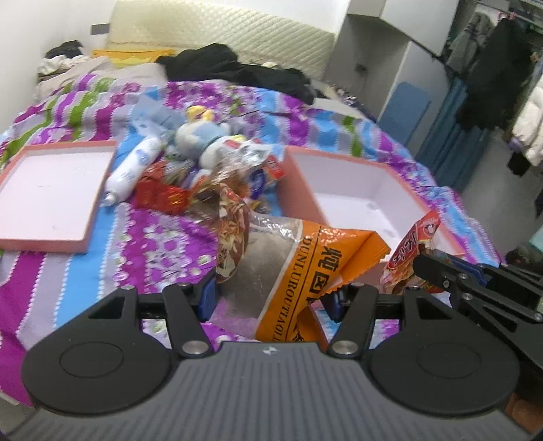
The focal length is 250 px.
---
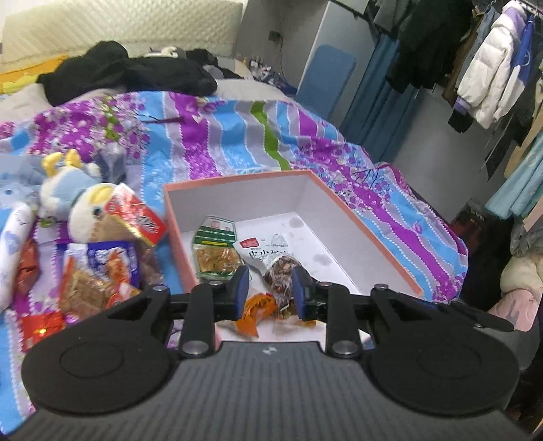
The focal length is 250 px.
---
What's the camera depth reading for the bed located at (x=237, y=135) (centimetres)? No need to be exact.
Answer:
~71 centimetres.
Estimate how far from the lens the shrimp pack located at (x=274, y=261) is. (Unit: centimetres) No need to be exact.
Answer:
~42 centimetres.
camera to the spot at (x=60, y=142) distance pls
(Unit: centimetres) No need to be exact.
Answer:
~42 centimetres.
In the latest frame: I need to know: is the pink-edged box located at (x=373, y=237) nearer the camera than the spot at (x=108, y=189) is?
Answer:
No.
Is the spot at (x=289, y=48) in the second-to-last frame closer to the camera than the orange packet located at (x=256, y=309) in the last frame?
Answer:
No.
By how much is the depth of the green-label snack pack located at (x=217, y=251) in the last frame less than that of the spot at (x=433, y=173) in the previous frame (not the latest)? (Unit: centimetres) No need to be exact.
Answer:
172 centimetres.
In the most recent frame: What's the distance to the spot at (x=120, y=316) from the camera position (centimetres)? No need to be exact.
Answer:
~7 centimetres.
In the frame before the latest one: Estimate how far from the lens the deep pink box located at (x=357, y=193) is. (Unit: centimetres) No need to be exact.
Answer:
~68 centimetres.
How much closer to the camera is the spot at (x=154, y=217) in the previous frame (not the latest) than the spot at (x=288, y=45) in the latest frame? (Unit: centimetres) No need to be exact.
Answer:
133 centimetres.
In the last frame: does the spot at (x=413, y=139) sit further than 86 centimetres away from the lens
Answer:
Yes.
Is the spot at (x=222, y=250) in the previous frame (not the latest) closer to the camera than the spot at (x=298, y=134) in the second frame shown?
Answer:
Yes.
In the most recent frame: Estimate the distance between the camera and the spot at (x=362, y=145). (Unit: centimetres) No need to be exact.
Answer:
~229 centimetres.
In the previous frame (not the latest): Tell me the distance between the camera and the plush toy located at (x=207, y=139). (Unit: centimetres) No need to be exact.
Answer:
~54 centimetres.
